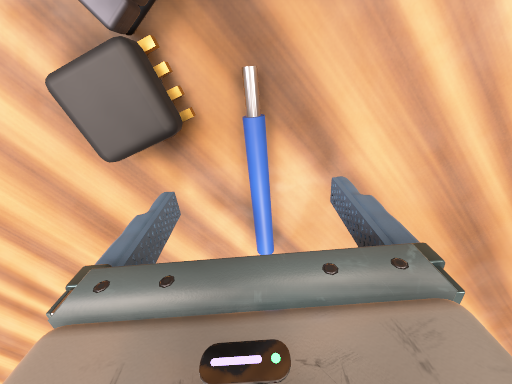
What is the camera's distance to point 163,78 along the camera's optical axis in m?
0.15

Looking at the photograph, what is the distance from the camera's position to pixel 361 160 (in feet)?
0.59

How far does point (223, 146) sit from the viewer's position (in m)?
0.17

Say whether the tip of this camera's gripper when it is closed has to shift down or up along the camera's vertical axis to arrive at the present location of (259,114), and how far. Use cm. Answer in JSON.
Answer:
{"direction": "up", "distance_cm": 5.6}

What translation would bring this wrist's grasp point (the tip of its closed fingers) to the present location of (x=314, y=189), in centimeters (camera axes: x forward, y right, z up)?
(2.8, 5.1, 0.5)

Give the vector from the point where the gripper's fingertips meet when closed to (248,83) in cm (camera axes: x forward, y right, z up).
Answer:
(-2.1, -0.3, 7.2)

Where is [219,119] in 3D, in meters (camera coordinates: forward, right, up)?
(0.164, -0.027, 0.053)

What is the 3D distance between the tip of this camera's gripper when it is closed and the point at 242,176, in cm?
2.8

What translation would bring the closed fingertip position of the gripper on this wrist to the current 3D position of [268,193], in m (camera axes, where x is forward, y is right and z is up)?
(0.014, 0.012, 0.002)

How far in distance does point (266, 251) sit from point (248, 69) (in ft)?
0.47

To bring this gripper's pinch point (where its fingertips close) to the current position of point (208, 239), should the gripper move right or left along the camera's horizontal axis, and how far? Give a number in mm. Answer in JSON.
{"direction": "left", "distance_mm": 43}

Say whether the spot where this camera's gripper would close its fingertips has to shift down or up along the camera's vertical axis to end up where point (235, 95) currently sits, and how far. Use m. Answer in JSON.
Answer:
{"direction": "up", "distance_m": 0.070}

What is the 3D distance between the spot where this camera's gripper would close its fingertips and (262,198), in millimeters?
14

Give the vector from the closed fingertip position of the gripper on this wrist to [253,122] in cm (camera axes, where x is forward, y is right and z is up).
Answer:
(-1.4, 0.0, 5.0)

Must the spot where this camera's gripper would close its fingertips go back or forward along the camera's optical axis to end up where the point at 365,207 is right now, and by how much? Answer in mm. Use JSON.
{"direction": "back", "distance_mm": 45}

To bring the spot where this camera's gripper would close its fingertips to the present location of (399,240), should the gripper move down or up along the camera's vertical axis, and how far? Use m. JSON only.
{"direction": "down", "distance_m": 0.017}

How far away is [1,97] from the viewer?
0.15m

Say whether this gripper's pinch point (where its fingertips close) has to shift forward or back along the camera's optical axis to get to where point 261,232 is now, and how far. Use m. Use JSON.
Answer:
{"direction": "forward", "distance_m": 0.028}
